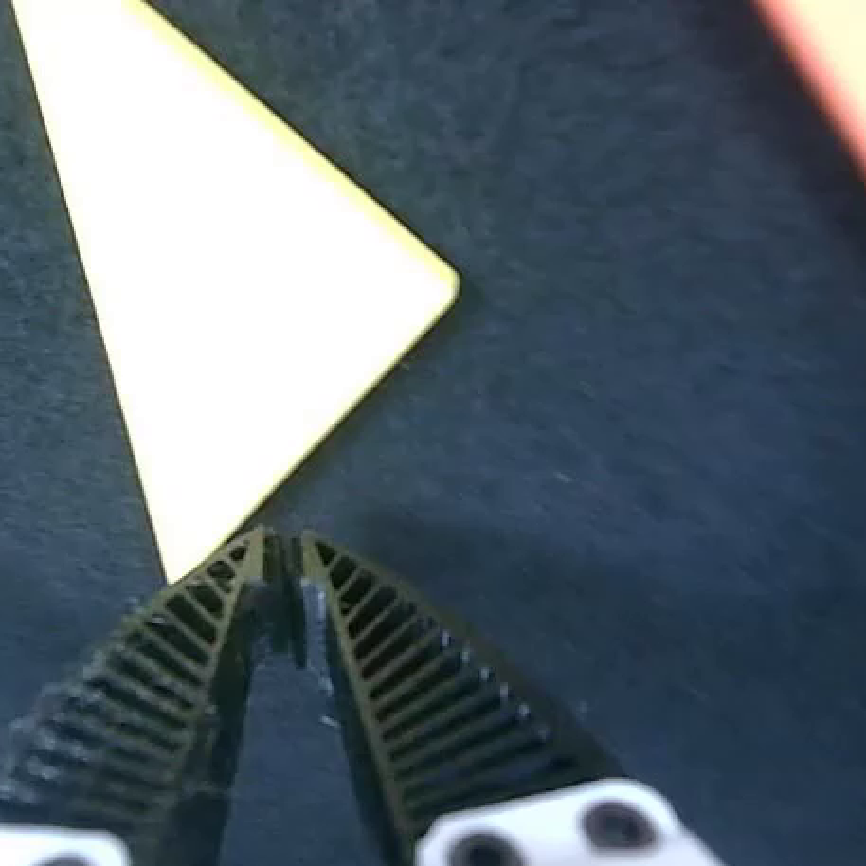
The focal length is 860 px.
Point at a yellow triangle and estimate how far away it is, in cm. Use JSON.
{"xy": [260, 292], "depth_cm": 12.2}
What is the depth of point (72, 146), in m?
0.116
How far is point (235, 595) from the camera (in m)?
0.112
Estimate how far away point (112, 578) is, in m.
0.151
